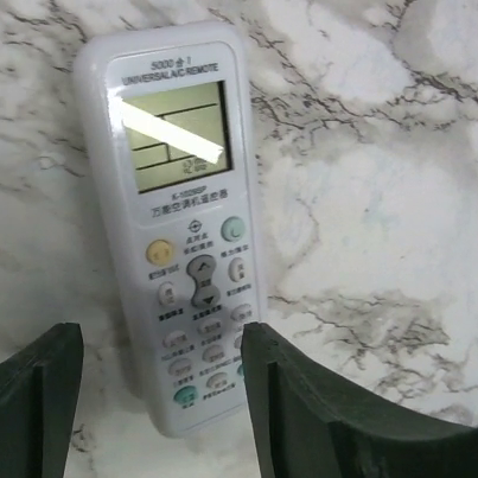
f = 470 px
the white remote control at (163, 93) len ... 5.1 inches
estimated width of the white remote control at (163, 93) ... 1.9 inches
